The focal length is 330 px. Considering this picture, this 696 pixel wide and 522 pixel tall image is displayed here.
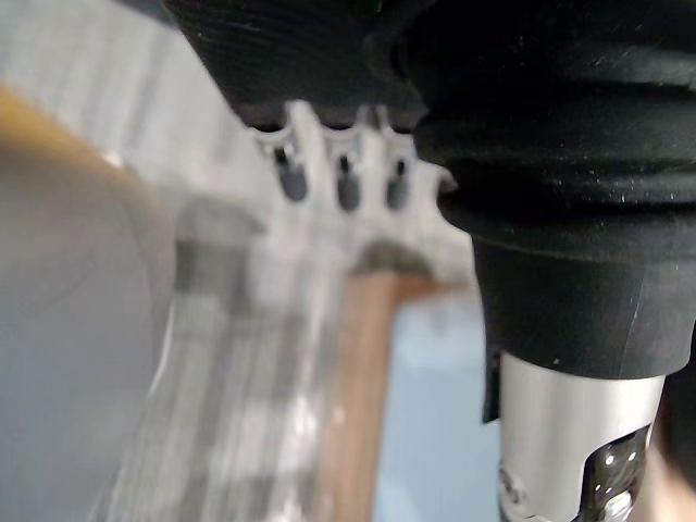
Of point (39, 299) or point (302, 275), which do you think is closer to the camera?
point (39, 299)

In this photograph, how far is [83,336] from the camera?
0.466 ft

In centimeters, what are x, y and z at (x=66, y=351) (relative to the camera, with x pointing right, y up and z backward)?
(-12.0, -3.4, -13.7)

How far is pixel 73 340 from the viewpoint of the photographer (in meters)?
0.139

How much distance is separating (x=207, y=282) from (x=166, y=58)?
34.6cm

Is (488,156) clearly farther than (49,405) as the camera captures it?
No

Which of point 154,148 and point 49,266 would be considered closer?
point 49,266

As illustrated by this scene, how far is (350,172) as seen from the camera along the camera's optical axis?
0.160 metres

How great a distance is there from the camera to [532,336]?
0.231ft

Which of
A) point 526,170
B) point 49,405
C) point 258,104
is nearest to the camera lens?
point 526,170

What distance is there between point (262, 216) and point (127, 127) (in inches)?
8.69

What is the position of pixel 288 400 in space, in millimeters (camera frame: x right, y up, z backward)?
(-115, -222, -560)

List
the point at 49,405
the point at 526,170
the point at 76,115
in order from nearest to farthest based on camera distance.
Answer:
the point at 526,170, the point at 49,405, the point at 76,115

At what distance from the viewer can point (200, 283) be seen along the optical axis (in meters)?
0.511

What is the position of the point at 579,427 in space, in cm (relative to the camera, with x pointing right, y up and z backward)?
(4.6, -3.3, -6.9)

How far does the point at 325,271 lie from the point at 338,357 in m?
0.161

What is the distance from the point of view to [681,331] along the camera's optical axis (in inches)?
2.37

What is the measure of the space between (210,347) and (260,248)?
17.5cm

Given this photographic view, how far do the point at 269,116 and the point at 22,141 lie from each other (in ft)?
0.360

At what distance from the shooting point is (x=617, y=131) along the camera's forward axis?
0.159ft

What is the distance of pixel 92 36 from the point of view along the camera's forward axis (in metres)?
0.461

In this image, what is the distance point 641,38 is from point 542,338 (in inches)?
2.05

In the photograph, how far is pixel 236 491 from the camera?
51.2cm
